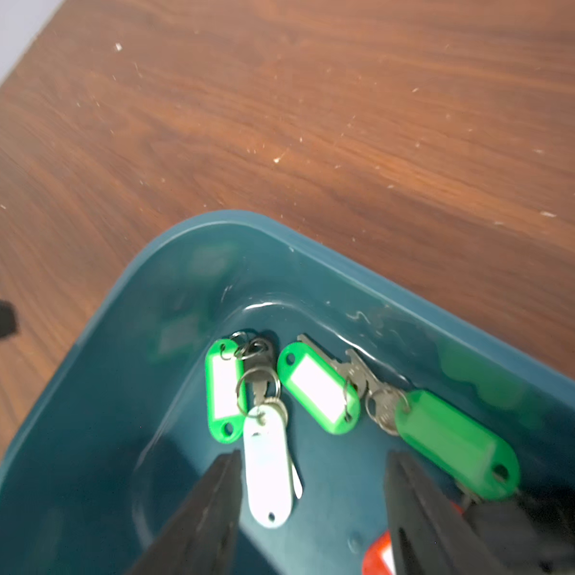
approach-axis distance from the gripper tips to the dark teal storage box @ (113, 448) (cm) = 4.2
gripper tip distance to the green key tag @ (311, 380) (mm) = 60
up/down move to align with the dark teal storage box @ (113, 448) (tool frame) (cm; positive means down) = 4.3
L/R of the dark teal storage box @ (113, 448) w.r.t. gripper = left
